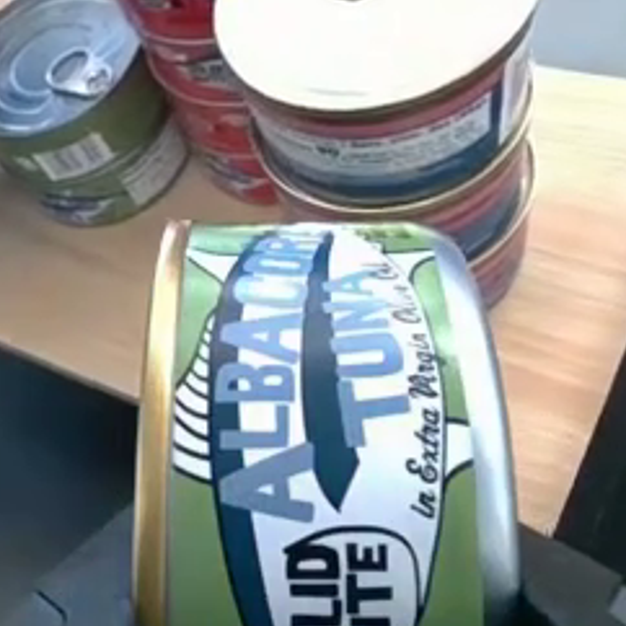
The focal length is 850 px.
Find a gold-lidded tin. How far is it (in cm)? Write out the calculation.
Position in the image: (386, 99)
Endpoints: (223, 56), (526, 56)
Apparent size = 526 - 223 = 303 px
True size ≈ 8.1 cm
Distance = focal length · true size / apparent size = 850 · 8.1 / 303 = 22.7 cm
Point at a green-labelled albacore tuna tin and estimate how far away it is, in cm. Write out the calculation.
Position in the image: (324, 596)
Endpoints: (138, 531), (516, 531)
Apparent size = 516 - 138 = 378 px
True size ≈ 3.5 cm
Distance = focal length · true size / apparent size = 850 · 3.5 / 378 = 7.9 cm
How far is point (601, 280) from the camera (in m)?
0.300
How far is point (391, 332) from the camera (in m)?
0.084
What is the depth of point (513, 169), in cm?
26.1
